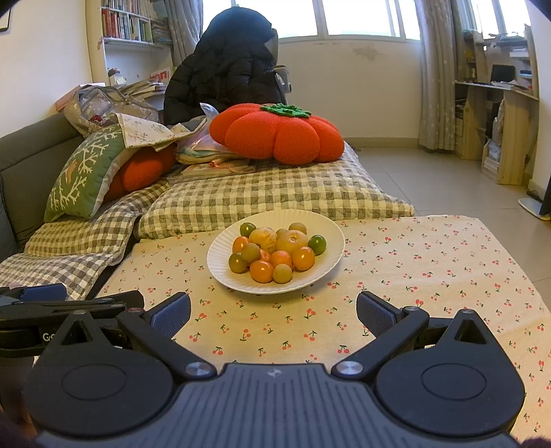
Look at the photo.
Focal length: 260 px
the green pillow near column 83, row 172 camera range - 52.1 centimetres
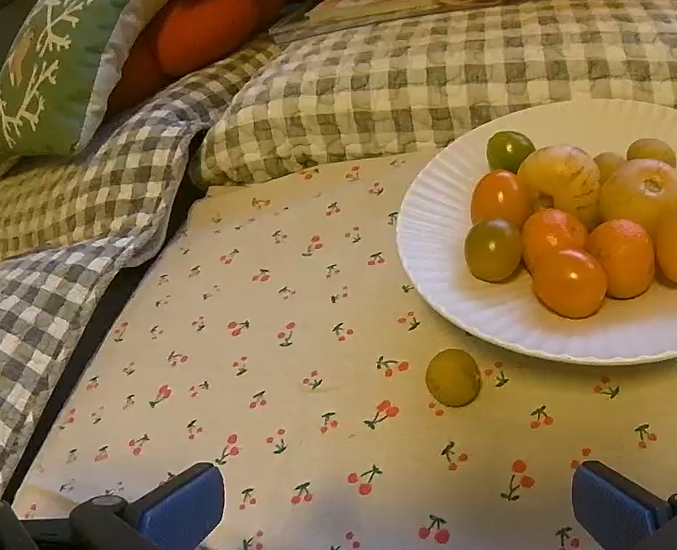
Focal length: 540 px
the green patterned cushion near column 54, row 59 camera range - 48.6 centimetres
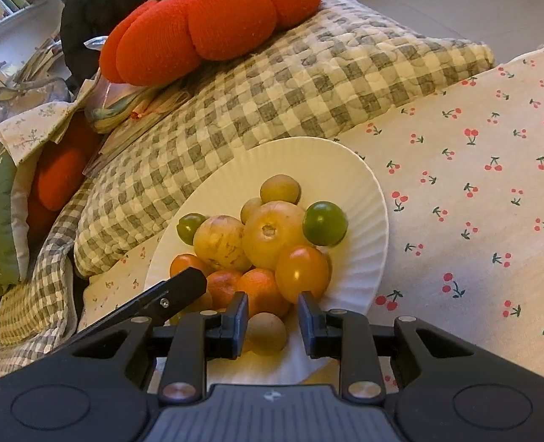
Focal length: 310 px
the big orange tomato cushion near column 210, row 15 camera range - 32.1 centimetres
